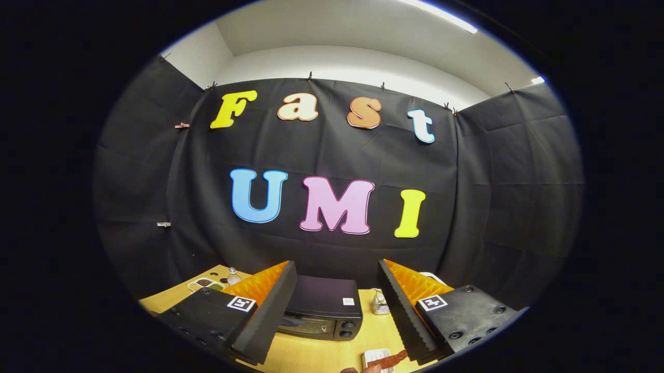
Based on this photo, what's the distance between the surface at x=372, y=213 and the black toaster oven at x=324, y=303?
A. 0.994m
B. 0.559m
B. 0.559m
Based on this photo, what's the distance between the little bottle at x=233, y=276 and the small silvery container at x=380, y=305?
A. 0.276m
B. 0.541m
B. 0.541m
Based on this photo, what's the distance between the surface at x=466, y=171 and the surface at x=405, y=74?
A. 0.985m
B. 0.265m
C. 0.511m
A. 0.985m
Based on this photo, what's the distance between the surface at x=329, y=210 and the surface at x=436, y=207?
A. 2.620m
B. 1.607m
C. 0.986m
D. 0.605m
D. 0.605m
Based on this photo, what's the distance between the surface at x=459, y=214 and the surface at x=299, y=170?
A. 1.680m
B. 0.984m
B. 0.984m
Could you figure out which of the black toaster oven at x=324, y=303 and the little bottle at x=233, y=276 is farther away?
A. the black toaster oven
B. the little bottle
B. the little bottle
